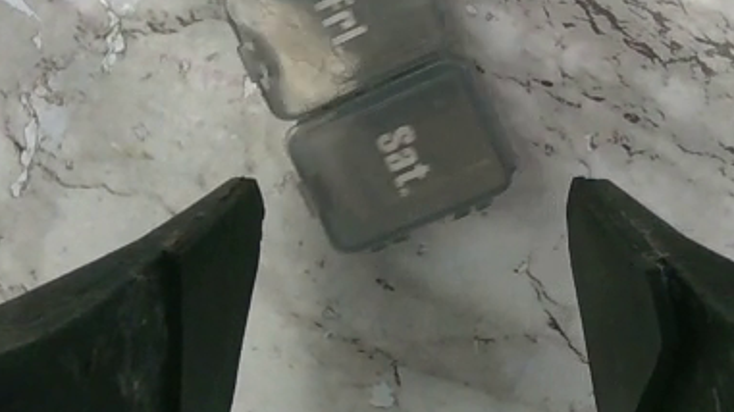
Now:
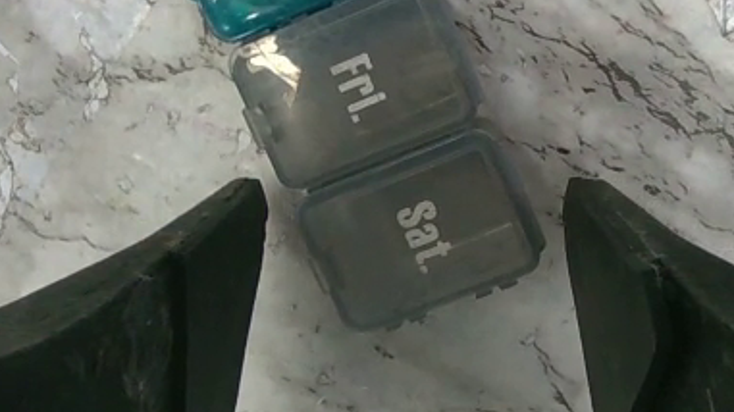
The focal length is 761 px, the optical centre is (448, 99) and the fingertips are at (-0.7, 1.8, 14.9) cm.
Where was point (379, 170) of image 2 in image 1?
[363, 99]
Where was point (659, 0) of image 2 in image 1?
out of view
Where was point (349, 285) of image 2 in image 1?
[337, 209]
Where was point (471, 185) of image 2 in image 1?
[446, 109]
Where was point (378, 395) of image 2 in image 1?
[381, 327]
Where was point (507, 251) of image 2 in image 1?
[482, 172]
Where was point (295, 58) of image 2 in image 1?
out of view
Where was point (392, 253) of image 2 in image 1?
[374, 176]
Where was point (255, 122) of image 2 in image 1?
[248, 58]
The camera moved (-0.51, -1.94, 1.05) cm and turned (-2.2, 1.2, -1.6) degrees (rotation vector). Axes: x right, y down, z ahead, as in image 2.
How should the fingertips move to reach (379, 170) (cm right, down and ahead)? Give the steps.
Match in image 1: (363, 99)
Lens distortion: small
Corrected for the turn = (363, 99) rotated by (2.2, -1.2, 1.6) degrees = (347, 67)
Shift in y = 67 − 170 = -103 px
Pixels from centre = 67 − 99 = -32 px
Depth = (focal length × move down − pixels from centre × move ahead) / shift = (761 × (-1.94) − (-32) × 1.05) / (-103) = (-1476.34 − (-33.6)) / (-103) = -1442.74 / (-103) = 14.0 cm
Right of the camera = (x − centre x) × depth / focal length = (379 − 448) × 14.0 / 761 = -1.3 cm
Down from the camera = (y − centre y) × depth / focal length = (170 − 99) × 14.0 / 761 = 1.3 cm
Offset = (right, down, depth) − fingertips = (-1.3, 1.3, 14.0) − (-0.7, 1.8, 14.9) = (-0.6, -0.5, -0.9) cm
Is that point where the fingertips would close? yes
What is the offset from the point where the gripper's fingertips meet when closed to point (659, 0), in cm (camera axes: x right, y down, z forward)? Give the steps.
Match in image 1: out of view, so can't triangulate
Estimated depth ≈ 14.6 cm
Right of the camera = (x − centre x) × depth / focal length = (659 − 448) × 14.6 / 761 = 4.0 cm
Down from the camera = (y − centre y) × depth / focal length = (0 − 99) × 14.6 / 761 = -1.9 cm
Offset = (right, down, depth) − fingertips = (4.0, -1.9, 14.6) − (-0.7, 1.8, 14.9) = (4.7, -3.7, -0.3) cm
Is that point where the fingertips would close? no
